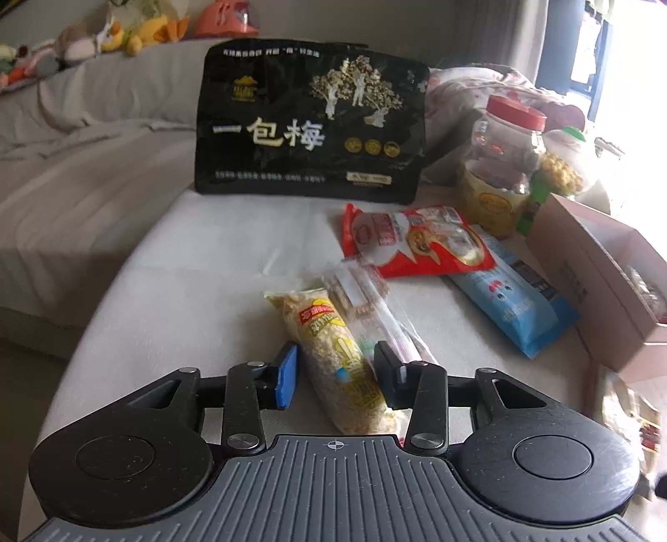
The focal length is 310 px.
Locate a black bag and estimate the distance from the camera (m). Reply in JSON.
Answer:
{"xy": [310, 124], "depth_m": 0.281}

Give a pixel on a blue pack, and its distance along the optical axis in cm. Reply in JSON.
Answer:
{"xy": [517, 304], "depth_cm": 20.3}

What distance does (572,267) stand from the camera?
22.6cm

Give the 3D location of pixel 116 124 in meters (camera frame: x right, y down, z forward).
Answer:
(-0.670, -0.463, 0.700)

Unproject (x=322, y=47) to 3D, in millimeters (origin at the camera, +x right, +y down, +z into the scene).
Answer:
(-13, -226, 250)

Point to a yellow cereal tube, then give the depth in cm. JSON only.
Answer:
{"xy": [333, 350], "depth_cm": 13.6}

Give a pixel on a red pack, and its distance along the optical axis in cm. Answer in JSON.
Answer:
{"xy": [411, 242], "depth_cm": 24.3}

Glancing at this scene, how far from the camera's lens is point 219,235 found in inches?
9.70

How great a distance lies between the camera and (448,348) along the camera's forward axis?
7.32 inches

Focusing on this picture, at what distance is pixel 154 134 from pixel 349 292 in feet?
2.580

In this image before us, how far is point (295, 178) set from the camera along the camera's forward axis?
11.66 inches

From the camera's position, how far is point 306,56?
25.2cm

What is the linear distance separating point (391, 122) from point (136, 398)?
0.316 metres

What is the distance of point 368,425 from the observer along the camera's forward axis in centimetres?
11.8

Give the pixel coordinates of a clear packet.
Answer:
(367,292)

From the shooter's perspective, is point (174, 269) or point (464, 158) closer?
point (174, 269)

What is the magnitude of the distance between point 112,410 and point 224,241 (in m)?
0.195

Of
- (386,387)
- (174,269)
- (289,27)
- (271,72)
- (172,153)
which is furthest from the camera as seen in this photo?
(289,27)

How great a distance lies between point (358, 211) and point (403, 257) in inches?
2.80

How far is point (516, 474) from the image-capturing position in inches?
1.79

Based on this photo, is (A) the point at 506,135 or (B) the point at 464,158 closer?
(A) the point at 506,135

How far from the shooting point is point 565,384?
0.548ft

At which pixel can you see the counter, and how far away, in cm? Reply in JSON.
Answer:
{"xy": [200, 267], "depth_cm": 21.4}
